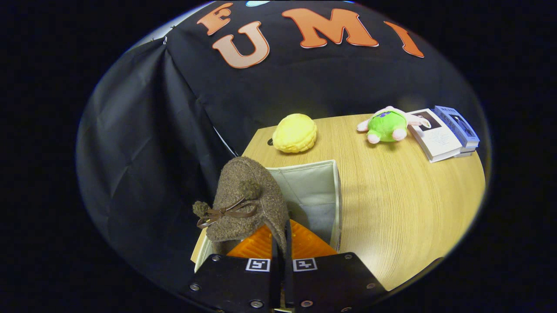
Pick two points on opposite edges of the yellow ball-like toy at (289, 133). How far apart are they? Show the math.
Real span ≈ 14.6 cm
Edges: (273, 133), (316, 133)
Span in the image = 316 − 273 = 43 px
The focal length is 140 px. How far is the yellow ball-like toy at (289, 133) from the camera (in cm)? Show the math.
Depth = focal length × real span ÷ span in the image = 140 × 14.6 ÷ 43 = 47.5 cm
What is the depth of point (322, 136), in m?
0.53
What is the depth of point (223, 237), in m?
0.11
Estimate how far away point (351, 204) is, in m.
0.30
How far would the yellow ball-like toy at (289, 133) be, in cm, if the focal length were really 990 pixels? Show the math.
Depth = focal length × real span ÷ span in the image = 990 × 14.6 ÷ 43 = 336.1 cm
